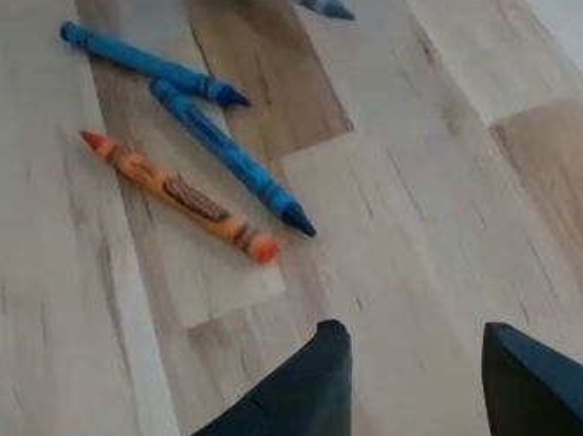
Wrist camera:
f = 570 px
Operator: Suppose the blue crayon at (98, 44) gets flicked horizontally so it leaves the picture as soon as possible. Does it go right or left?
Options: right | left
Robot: left
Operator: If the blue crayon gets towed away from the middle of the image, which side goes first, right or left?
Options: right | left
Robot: left
